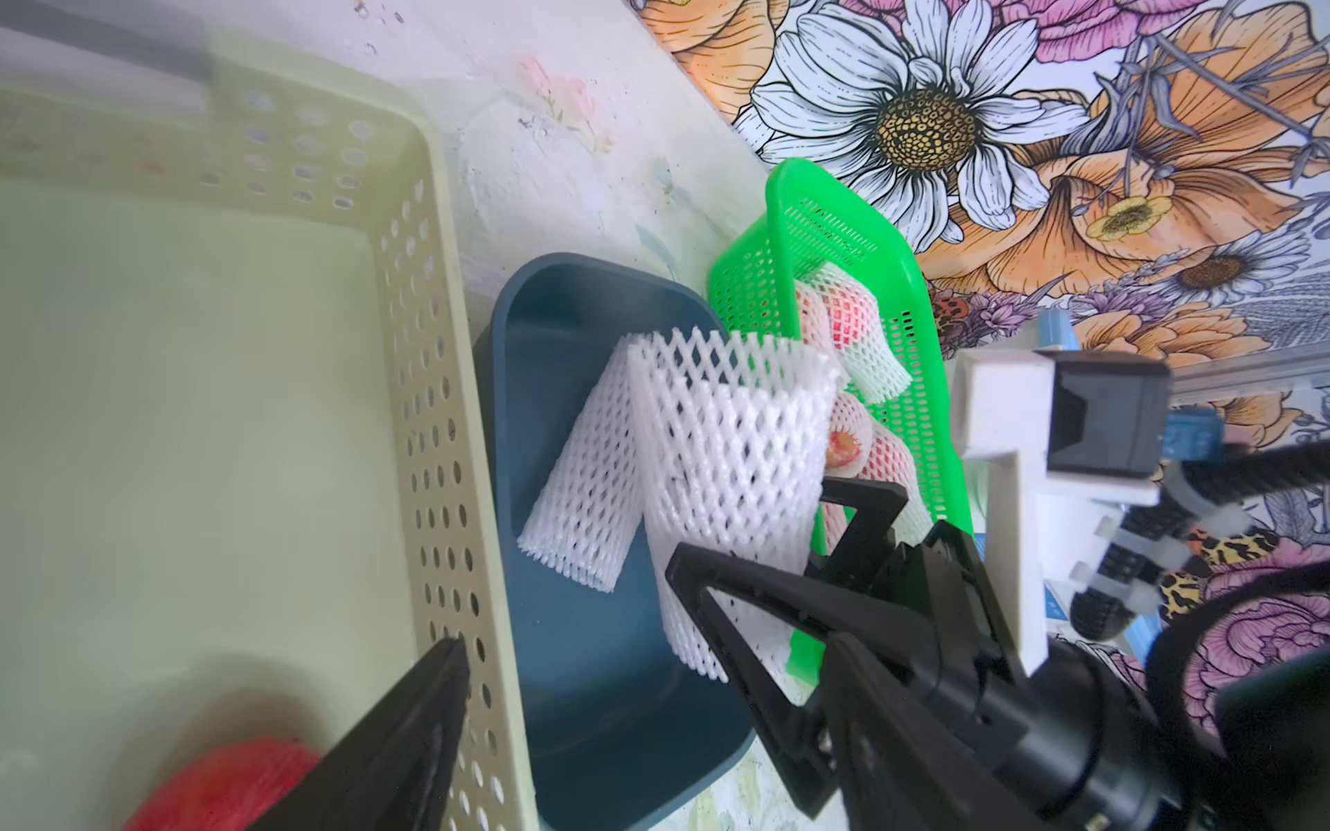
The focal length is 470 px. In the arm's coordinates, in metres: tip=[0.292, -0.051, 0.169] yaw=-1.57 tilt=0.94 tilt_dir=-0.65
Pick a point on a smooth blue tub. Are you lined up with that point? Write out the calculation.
Smooth blue tub: pixel (576, 691)
Going straight down, the gripper lands at: (494, 609)
Error right in the picture ≈ 0.081 m
Error up in the picture ≈ -0.057 m
Picture right, in the arm's axes = (cos(yaw), sin(yaw)) = (cos(-1.57), sin(-1.57)) = (0.001, -1.000)
Picture up, in the arm's axes = (-sin(yaw), cos(yaw)) = (1.000, 0.001)
Move = error right × picture right + error up × picture up = 0.081 × (0.001, -1.000) + (-0.057) × (1.000, 0.001) = (-0.057, -0.081) m
Goal = tip + move = (0.292, -0.051) + (-0.057, -0.081) = (0.235, -0.132) m
Length of the move = √((-0.057)² + (-0.081)²) = 0.099 m
Lined up (within 0.02 m)? 0.099 ≥ 0.02, so no
